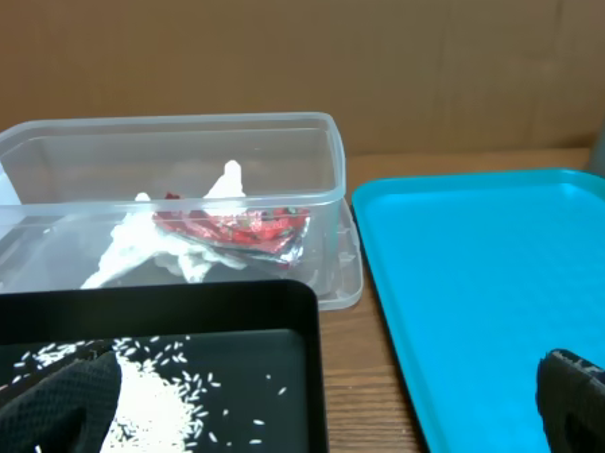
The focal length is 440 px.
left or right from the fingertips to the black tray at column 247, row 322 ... Left.
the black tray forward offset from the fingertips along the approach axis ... 18 cm.
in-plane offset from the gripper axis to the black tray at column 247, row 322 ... Left by 6 cm, then down by 14 cm.
